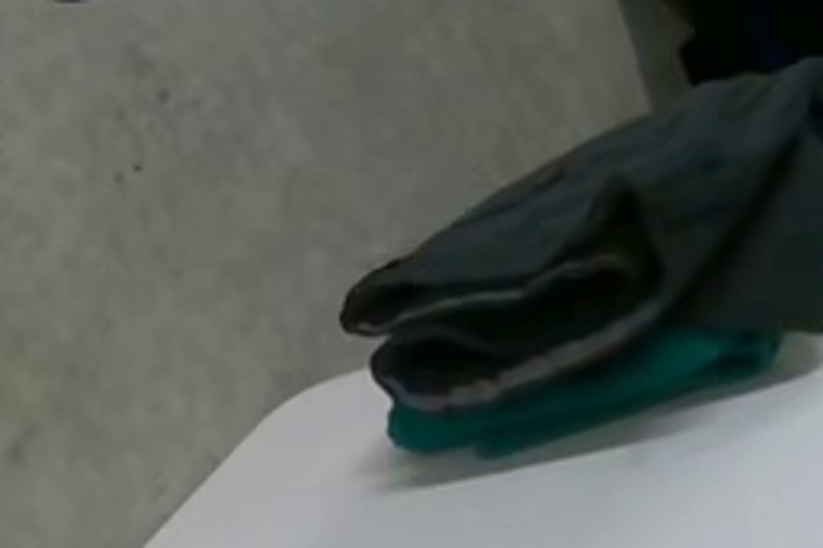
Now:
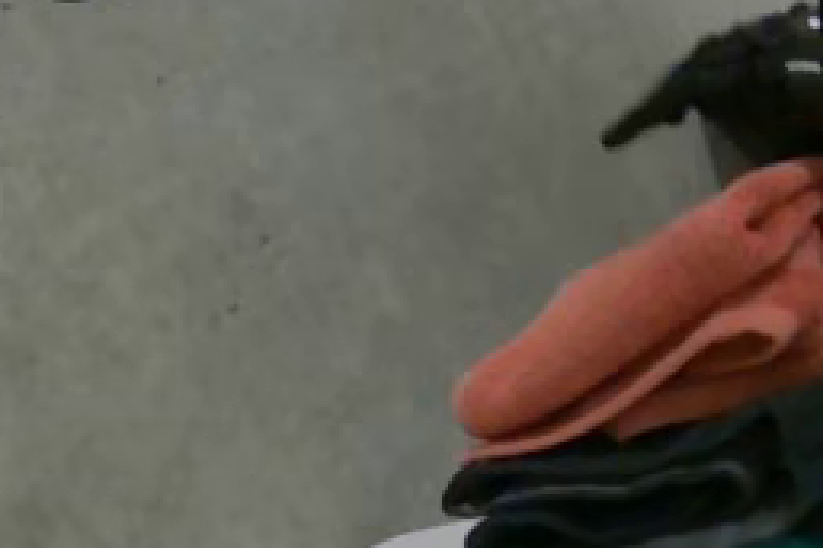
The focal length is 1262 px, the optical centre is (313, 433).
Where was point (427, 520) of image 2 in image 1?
[348, 365]
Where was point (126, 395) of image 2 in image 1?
[34, 260]
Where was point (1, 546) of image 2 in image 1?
out of view
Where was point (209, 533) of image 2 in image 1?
[131, 393]
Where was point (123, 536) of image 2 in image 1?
[43, 402]
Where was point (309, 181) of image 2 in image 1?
[205, 31]
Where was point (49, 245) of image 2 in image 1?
out of view
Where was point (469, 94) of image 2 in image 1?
out of view
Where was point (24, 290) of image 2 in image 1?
out of view
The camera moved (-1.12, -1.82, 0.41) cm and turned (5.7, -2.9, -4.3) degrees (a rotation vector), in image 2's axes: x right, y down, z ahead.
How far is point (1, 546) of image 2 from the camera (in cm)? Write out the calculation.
Same point in image 1: out of view, so can't triangulate
Depth by eye: about 75.2 cm
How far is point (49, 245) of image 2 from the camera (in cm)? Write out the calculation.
Same point in image 1: out of view, so can't triangulate
Depth by eye: about 83.0 cm
